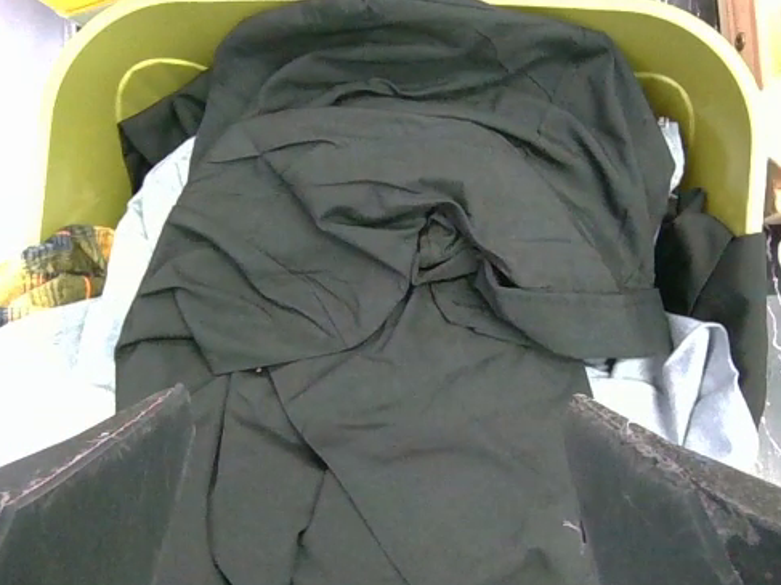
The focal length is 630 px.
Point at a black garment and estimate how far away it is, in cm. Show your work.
Pixel: (408, 297)
Opposite edges: (121, 330), (669, 335)
Span in the image = √((669 - 121)² + (335 - 330)²) = 548 px
Real span ≈ 29.3 cm
Depth = focal length · real span / span in the image = 630 · 29.3 / 548 = 33.7 cm
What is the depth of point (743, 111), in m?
0.313
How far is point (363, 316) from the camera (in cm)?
32.9
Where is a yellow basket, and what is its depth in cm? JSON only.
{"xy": [89, 106], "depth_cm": 35.8}
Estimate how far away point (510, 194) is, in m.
0.314
